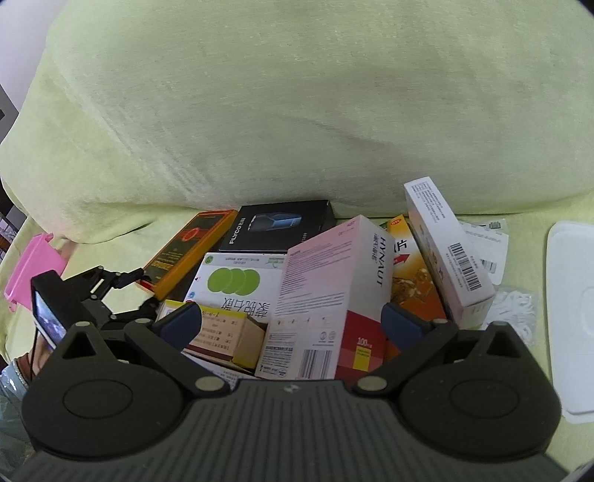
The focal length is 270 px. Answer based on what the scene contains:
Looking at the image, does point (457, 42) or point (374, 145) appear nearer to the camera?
point (457, 42)

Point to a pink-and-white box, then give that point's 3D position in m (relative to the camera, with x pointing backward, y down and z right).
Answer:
(330,289), at (-0.187, 0.037, 0.028)

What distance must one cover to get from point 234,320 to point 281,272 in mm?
77

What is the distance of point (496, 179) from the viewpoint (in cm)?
20.6

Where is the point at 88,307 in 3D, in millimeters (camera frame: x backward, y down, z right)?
(-249, 84, -234)

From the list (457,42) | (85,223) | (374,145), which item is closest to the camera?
(457,42)

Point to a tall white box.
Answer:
(449, 245)

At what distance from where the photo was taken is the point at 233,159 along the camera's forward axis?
292 millimetres

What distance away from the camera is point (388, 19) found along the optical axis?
0.449ft

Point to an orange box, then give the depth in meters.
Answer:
[412, 274], 0.213 meters

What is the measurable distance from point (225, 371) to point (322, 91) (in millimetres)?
254

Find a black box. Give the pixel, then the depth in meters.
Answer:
(278, 226), 0.314 meters

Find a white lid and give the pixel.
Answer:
(572, 315)

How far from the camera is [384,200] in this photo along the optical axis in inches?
10.91

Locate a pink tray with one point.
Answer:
(33,267)

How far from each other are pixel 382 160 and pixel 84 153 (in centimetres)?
48.3

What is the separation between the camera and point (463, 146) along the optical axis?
7.57 inches

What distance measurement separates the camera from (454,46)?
0.437 feet

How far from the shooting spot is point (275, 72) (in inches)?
7.73

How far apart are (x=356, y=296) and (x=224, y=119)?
0.667 ft

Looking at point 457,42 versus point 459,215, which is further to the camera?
point 459,215

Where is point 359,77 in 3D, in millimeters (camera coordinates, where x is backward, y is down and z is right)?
(-180, -120, 53)

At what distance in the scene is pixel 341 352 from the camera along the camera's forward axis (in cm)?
15.1
